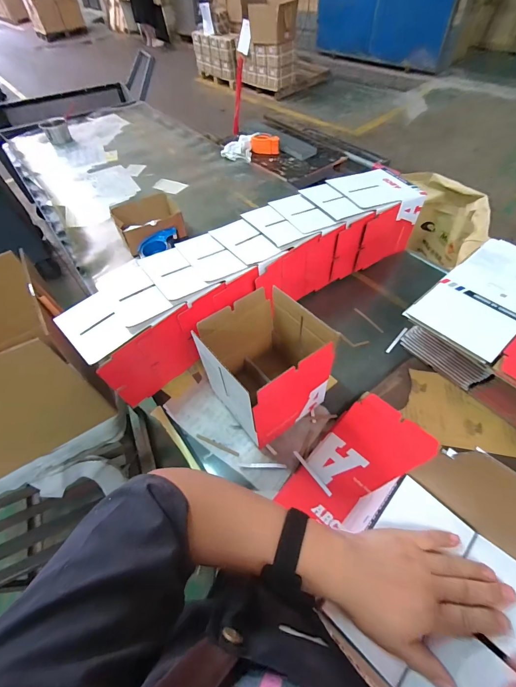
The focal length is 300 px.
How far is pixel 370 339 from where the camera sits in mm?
741

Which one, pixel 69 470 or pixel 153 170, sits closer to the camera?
pixel 69 470

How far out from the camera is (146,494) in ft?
0.882

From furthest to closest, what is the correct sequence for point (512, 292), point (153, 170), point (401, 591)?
point (153, 170) → point (512, 292) → point (401, 591)

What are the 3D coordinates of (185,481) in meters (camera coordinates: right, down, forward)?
(-0.072, 0.137, 0.300)

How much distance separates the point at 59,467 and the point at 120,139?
153.9 centimetres

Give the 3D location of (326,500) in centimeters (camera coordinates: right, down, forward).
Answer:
(11.8, 27.1, 52.3)

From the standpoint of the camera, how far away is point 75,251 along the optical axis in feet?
3.236

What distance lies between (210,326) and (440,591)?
0.458 m

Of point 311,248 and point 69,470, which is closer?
point 311,248

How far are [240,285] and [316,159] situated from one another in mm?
941

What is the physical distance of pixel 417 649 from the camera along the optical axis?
26.8 centimetres

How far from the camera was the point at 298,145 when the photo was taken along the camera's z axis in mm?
1366

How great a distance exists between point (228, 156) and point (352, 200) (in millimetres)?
820

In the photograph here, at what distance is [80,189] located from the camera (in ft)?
4.164

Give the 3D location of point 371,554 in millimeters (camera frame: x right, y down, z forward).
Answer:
(109, 202, 288)

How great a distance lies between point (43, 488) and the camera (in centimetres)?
98.0

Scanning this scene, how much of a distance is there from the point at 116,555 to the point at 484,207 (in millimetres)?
1375

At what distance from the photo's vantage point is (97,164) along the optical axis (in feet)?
4.541

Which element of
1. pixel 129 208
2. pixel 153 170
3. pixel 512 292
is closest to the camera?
pixel 512 292

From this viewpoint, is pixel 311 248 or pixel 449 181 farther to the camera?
pixel 449 181

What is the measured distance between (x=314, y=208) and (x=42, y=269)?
2075 mm

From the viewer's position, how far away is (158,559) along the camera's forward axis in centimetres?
22.4
